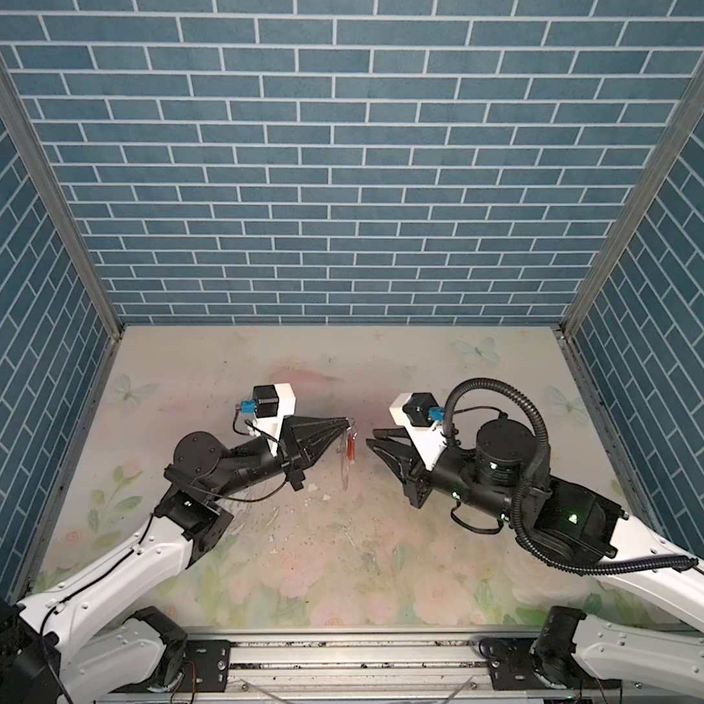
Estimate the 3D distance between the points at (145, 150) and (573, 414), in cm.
105.3
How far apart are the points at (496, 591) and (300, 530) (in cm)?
36.0
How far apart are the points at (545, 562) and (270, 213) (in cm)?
83.2
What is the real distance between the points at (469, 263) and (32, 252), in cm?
92.9
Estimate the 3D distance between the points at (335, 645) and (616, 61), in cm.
108.3
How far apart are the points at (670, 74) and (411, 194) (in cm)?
47.0
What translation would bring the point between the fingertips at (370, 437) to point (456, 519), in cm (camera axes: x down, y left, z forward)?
8.8, -9.7, -7.7
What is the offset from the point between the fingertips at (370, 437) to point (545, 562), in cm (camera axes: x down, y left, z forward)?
10.0, -15.9, -17.6
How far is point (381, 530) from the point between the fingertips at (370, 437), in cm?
32.1
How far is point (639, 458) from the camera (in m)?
1.009
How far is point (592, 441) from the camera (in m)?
1.037
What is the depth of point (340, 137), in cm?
89.7
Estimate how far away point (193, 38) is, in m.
0.773
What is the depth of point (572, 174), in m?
0.958
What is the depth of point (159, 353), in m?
1.191
